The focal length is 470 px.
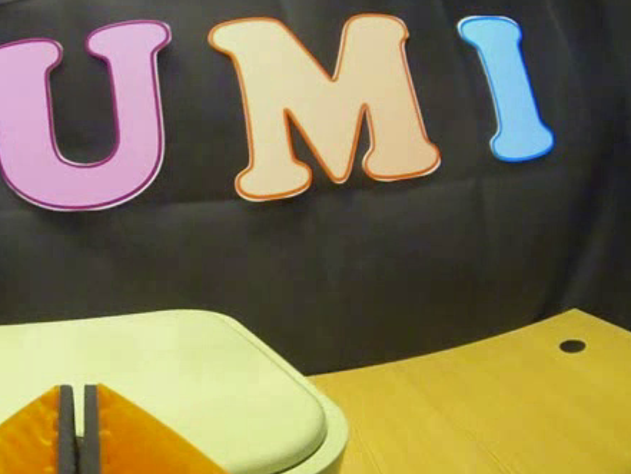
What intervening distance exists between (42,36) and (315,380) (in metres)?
0.761

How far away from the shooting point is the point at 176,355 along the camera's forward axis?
0.716ft

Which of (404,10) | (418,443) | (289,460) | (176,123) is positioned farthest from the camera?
(404,10)

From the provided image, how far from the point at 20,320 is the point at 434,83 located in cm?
81.7

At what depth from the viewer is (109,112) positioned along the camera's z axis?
0.581 m

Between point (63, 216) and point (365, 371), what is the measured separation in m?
0.575

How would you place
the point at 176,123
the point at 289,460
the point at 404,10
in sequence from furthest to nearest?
the point at 404,10, the point at 176,123, the point at 289,460

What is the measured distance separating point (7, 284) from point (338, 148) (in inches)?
22.64

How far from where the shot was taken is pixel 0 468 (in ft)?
0.274

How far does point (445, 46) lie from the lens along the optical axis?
723mm

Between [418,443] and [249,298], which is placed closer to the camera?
[418,443]

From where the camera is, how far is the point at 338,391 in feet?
2.294

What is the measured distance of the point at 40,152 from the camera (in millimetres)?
566

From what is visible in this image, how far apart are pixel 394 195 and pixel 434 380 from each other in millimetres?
338

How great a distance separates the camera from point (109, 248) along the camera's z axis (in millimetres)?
629

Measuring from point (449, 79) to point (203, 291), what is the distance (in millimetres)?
565

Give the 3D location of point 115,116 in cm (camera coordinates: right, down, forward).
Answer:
(-27.9, -19.7, 58.4)

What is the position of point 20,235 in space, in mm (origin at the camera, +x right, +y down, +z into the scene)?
(-441, 6, 587)

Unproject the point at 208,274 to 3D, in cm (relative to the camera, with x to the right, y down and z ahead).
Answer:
(-16.0, 6.4, 67.7)

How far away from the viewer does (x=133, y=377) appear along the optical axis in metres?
0.191

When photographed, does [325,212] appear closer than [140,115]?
No

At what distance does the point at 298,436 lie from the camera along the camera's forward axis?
0.151m
